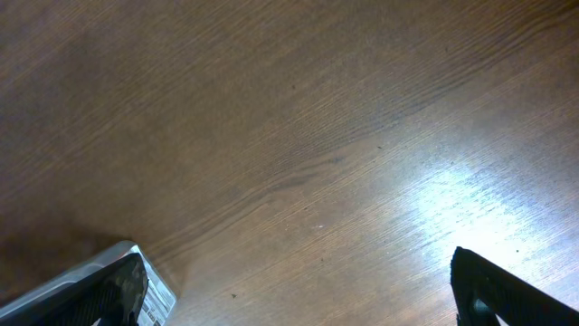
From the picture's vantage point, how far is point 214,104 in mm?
333

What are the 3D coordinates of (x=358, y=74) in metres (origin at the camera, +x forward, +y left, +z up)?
(0.323, -0.079, 0.096)

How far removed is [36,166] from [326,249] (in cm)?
36.7

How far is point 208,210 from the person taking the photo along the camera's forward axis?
0.36 meters

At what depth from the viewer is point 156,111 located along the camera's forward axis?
1.102 feet

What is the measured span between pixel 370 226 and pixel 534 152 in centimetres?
20.7

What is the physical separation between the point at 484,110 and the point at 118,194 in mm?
441

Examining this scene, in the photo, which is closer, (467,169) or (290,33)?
(290,33)

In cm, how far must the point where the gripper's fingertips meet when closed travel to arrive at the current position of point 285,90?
26.0

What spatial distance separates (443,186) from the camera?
0.35 meters

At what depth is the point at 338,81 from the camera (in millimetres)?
325

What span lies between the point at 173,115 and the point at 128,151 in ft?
0.23

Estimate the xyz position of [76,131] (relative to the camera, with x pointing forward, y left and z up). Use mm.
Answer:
(342, 248, 35)

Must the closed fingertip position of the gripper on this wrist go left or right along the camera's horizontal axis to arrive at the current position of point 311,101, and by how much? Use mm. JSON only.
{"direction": "right", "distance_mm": 28}

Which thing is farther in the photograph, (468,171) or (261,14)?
(468,171)

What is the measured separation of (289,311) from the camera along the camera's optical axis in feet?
1.26

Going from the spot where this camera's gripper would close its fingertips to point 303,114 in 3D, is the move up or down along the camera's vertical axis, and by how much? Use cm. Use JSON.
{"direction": "up", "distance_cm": 8.8}

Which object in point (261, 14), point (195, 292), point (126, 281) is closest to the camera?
point (126, 281)

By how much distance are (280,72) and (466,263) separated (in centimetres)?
28.0

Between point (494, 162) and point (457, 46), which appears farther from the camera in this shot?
point (494, 162)

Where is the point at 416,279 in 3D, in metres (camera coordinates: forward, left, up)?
(0.373, -0.166, -0.150)

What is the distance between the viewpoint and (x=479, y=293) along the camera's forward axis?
7.3cm

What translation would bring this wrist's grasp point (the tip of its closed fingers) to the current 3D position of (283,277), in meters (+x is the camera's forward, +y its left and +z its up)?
(0.281, 0.004, -0.113)

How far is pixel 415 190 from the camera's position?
34.9cm

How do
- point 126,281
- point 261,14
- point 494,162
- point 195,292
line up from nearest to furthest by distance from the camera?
point 126,281
point 261,14
point 494,162
point 195,292

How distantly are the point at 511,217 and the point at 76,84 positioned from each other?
538mm

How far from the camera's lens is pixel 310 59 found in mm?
321
